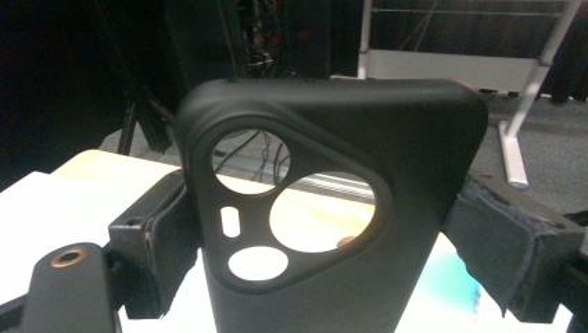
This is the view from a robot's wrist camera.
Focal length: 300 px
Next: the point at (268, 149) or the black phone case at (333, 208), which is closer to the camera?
The closer one is the black phone case at (333, 208).
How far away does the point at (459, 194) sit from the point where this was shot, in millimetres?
Roughly 83 mm.
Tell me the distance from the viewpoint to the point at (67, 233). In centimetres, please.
Maybe 40.3 cm.
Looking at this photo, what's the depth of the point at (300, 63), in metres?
About 1.908 m.
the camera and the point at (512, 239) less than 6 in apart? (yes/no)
yes
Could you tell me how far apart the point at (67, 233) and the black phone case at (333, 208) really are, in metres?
Looks like 0.366 m.
